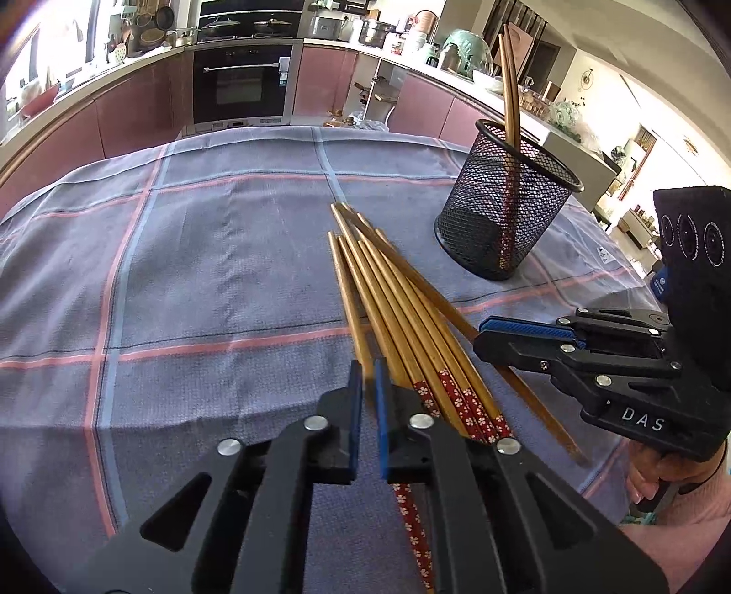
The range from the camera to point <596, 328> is 119 millimeters.
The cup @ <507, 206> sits 156 millimeters from the camera.
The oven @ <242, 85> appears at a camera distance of 1520 millimeters.
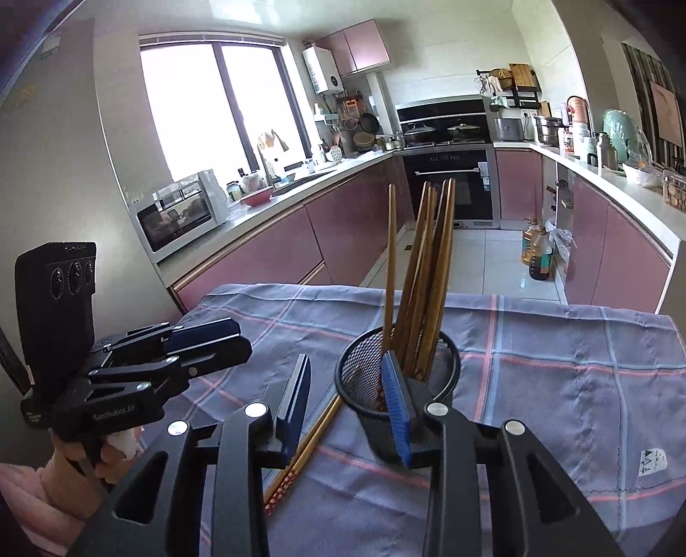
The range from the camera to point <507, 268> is 1552 millimeters.
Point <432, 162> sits 1959 millimeters from the camera.
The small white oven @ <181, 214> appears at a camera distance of 811 millimeters.
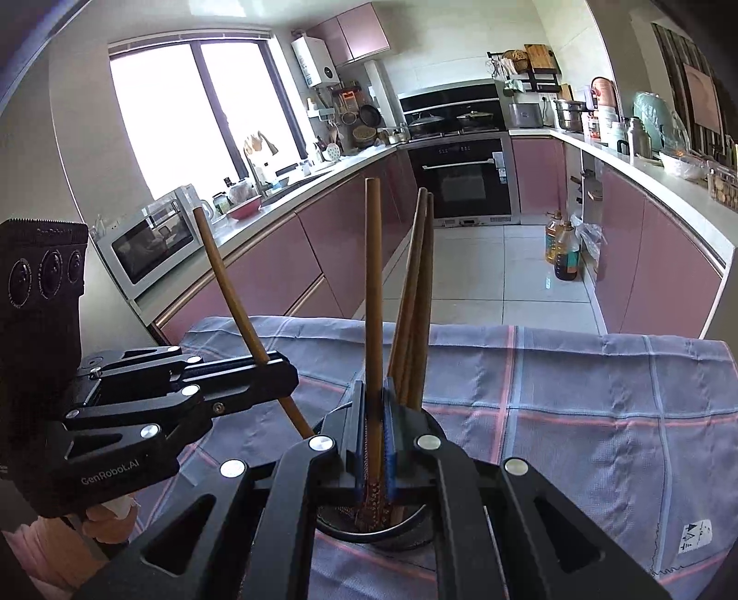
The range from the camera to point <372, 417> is 111 millimeters.
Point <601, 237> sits 918 millimeters from the camera.
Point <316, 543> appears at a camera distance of 176 millimeters.
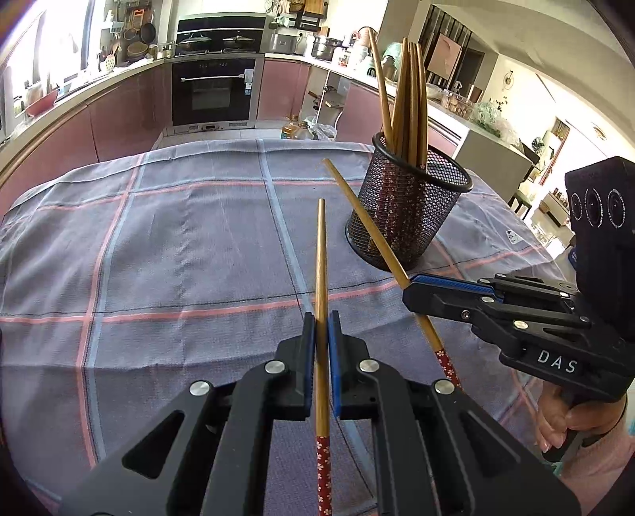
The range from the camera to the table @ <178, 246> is 177 millimeters.
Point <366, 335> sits 164 millimeters from the camera.
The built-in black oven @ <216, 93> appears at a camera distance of 1682 millimeters.
